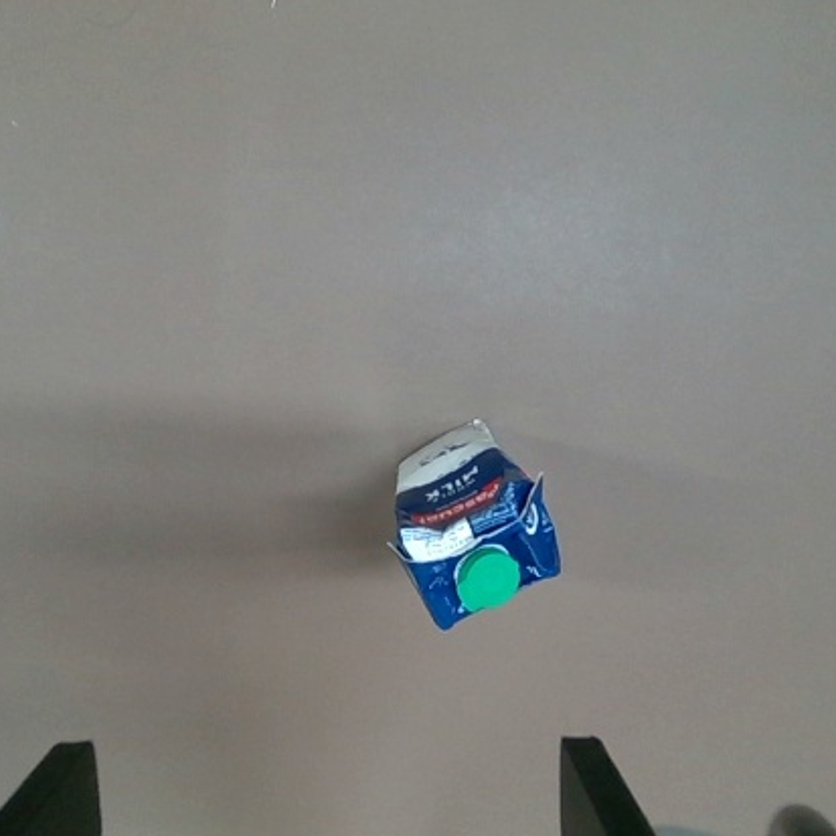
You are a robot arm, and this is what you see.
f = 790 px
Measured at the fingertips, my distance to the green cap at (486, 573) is 24 cm.
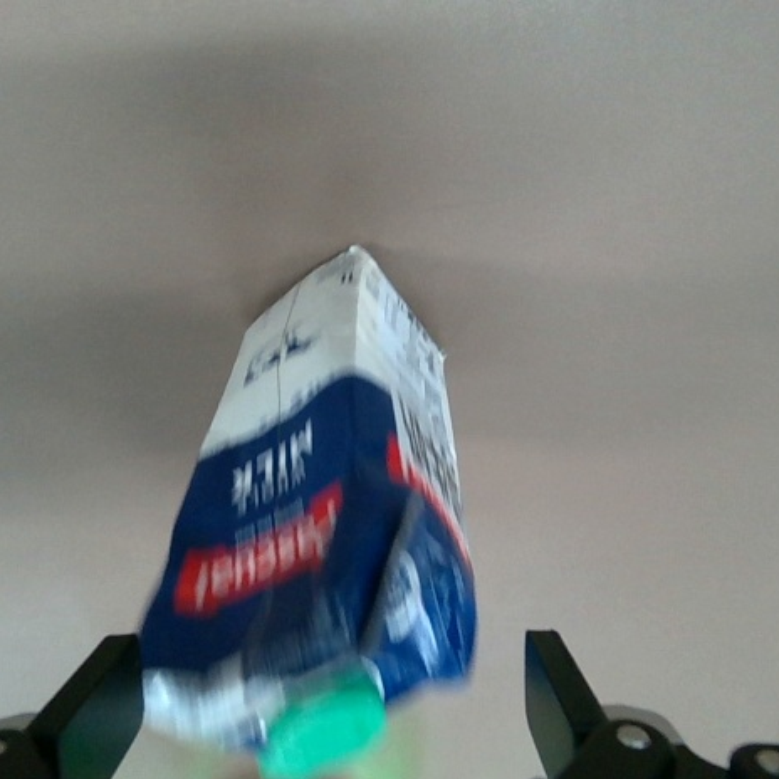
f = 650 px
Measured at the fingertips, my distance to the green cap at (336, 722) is 2 cm.
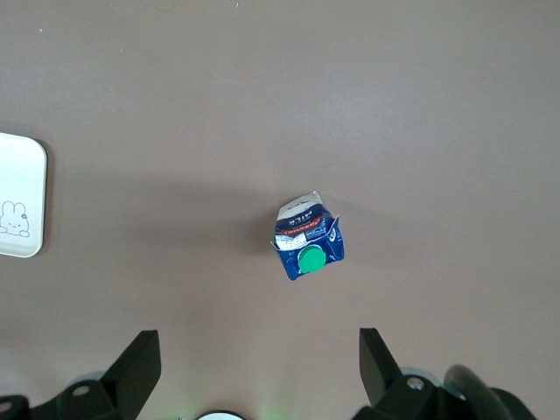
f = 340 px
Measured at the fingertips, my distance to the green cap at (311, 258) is 24 cm.
